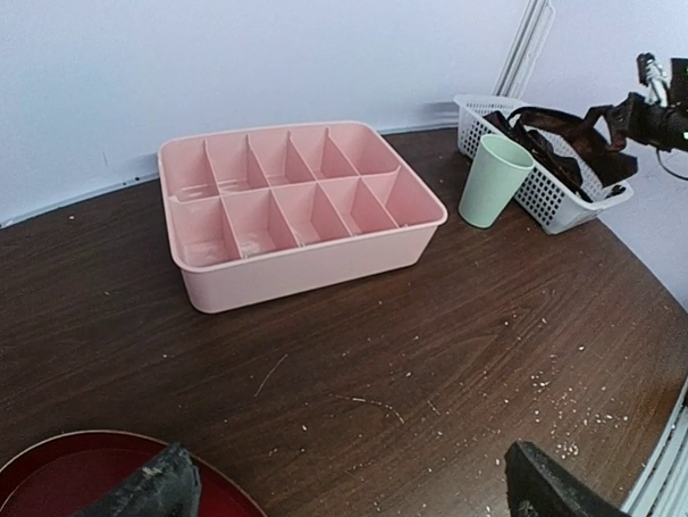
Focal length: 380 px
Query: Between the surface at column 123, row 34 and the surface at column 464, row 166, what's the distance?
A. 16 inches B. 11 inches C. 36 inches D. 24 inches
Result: D
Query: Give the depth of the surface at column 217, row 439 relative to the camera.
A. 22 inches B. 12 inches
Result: B
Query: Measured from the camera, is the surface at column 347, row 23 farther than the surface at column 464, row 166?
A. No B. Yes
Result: A
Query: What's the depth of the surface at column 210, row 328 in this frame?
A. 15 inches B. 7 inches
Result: A
